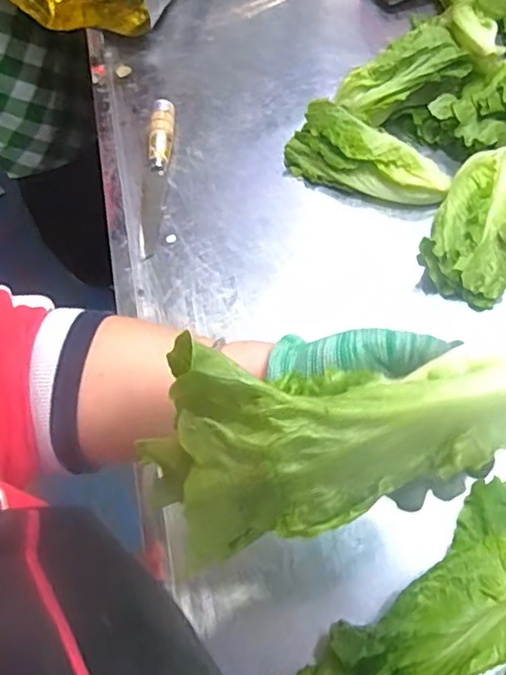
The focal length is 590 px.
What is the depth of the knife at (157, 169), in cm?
63.2
